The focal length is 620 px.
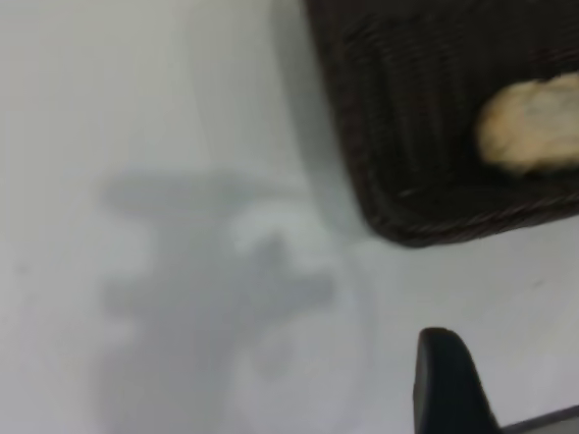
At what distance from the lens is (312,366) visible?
46.1 centimetres

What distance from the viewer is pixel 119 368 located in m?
0.446

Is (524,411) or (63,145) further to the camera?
(524,411)

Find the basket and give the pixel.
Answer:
(403, 133)

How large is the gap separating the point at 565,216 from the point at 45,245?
34.2 centimetres

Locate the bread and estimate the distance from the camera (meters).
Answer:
(555, 118), 0.411 meters

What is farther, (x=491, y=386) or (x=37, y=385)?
(x=491, y=386)

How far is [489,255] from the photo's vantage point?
1.566ft

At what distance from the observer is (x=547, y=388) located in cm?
48.2

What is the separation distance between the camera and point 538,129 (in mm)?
409

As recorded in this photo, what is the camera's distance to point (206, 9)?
0.451 metres

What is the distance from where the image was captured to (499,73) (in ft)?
1.500

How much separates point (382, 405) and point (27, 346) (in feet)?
0.848

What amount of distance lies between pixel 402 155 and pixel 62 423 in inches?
12.04

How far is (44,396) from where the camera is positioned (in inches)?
17.35

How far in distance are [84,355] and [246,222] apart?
0.146 metres

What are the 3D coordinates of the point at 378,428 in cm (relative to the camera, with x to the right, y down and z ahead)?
(6.7, 15.9, 46.6)

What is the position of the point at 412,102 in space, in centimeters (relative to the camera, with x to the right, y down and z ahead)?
(8.9, -8.3, 45.1)

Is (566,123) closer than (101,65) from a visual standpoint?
Yes
